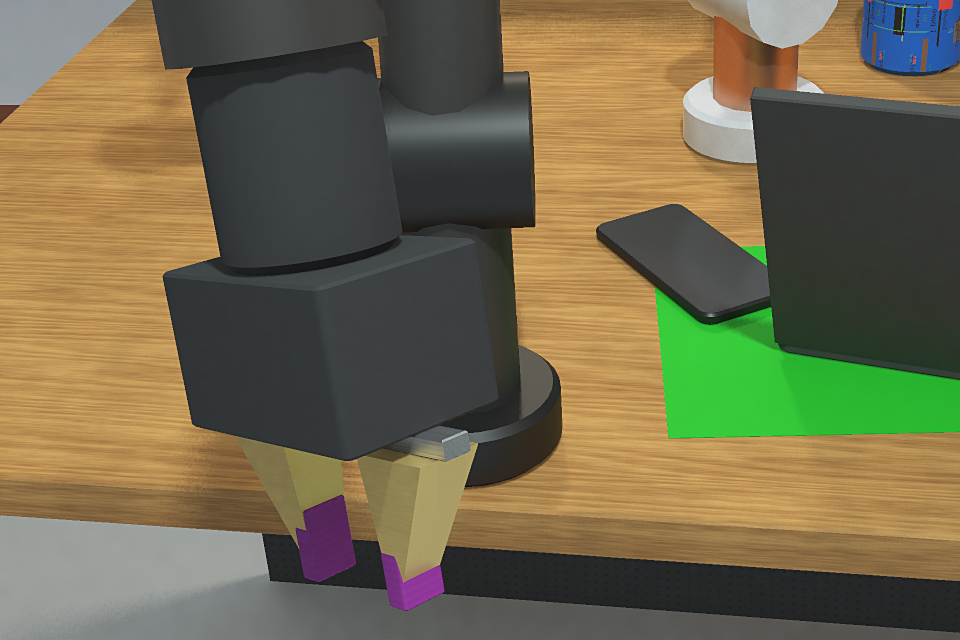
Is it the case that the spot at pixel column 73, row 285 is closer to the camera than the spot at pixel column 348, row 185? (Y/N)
N
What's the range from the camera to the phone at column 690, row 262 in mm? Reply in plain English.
The depth of the phone at column 690, row 262 is 989 millimeters.
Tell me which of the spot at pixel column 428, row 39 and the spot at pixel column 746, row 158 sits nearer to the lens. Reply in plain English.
From the camera's viewpoint, the closer of the spot at pixel column 428, row 39 and the spot at pixel column 746, row 158 is the spot at pixel column 428, row 39.
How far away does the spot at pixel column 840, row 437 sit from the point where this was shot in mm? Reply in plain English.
The camera sees the spot at pixel column 840, row 437 at a depth of 828 millimeters.
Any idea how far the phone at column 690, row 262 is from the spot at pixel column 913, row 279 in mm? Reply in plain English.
Measured in 3D, the distance from the phone at column 690, row 262 to the spot at pixel column 913, row 279 is 202 millimeters.
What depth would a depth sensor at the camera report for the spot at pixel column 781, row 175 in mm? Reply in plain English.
The z-distance from the camera to the spot at pixel column 781, row 175 is 780 millimeters.
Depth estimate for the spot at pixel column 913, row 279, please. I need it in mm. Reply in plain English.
The camera sees the spot at pixel column 913, row 279 at a depth of 811 millimeters.
